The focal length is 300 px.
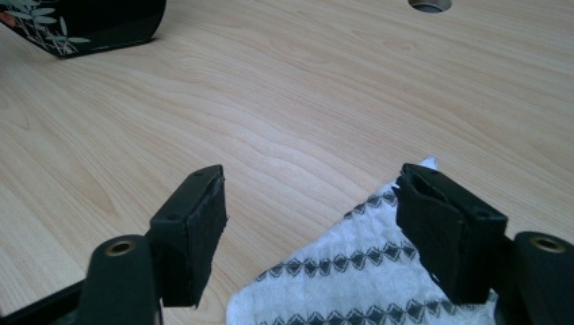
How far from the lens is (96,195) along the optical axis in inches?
9.12

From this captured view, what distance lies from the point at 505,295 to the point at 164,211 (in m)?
0.079

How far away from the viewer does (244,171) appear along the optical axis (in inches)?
9.26

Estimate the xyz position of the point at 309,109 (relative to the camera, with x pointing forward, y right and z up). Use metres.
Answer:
(0.267, 0.021, 0.049)

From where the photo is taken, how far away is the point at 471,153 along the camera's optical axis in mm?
230

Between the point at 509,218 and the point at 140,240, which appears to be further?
the point at 509,218

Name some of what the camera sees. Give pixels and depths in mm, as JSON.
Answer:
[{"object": "cloth", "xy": [351, 278], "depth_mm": 170}]

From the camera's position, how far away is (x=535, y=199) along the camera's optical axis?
206 mm

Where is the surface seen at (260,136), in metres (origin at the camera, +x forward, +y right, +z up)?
(0.254, -0.022, 0.023)

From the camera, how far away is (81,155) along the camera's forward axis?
0.256 m

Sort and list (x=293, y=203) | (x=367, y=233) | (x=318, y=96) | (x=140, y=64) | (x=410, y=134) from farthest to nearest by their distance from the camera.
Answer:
1. (x=140, y=64)
2. (x=318, y=96)
3. (x=410, y=134)
4. (x=293, y=203)
5. (x=367, y=233)

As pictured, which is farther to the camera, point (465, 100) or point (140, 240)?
point (465, 100)

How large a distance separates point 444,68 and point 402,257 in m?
0.208

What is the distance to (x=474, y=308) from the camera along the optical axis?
0.491ft

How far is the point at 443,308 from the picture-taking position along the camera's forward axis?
0.150 m

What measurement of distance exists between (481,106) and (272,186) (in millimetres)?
196

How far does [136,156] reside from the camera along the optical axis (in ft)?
0.824

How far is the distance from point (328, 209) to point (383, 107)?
112 millimetres
